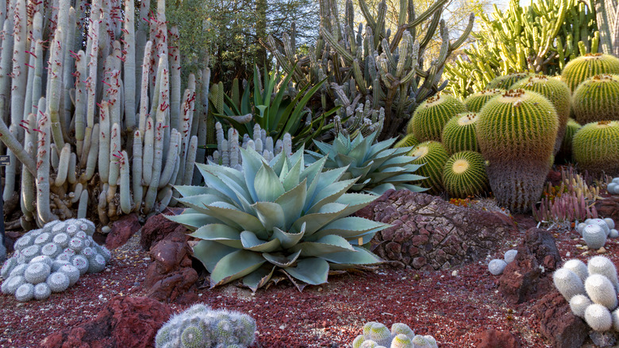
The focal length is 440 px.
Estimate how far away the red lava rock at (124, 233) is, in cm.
364.1
